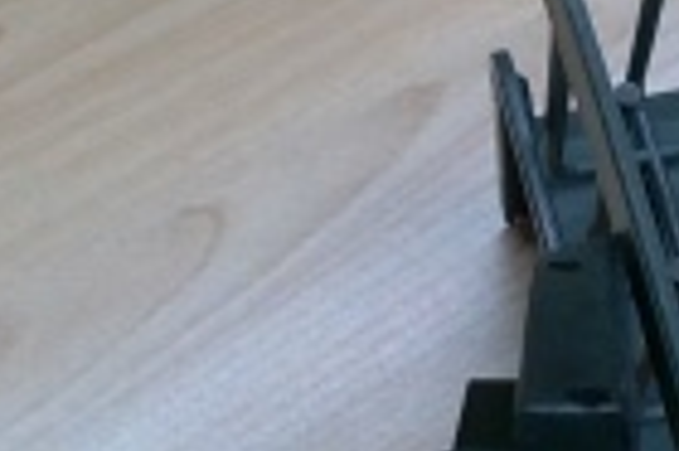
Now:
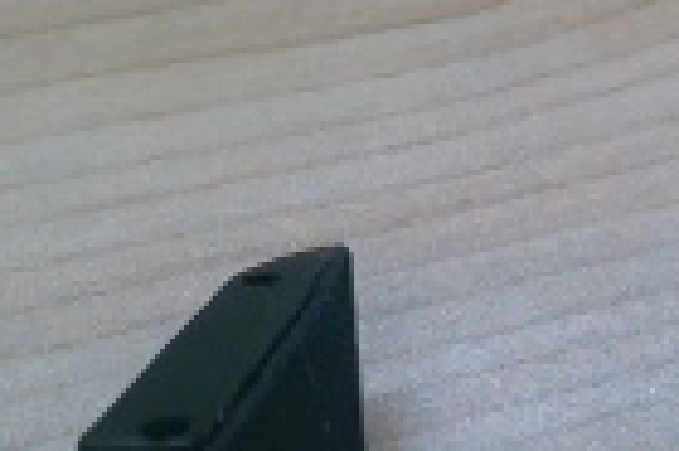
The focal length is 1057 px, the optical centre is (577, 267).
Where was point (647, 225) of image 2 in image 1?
out of view
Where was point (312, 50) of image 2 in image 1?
out of view
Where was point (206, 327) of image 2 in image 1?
on the gripper
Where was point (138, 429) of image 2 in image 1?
on the gripper
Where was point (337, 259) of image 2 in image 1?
on the gripper
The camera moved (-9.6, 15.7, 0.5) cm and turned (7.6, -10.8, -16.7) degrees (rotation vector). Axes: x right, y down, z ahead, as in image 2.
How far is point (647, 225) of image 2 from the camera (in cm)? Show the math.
Match in image 1: out of view, so can't triangulate
Depth by eye ~ 12.4 cm
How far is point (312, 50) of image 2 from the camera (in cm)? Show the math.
Match in image 1: out of view, so can't triangulate
Depth by eye ~ 13.5 cm
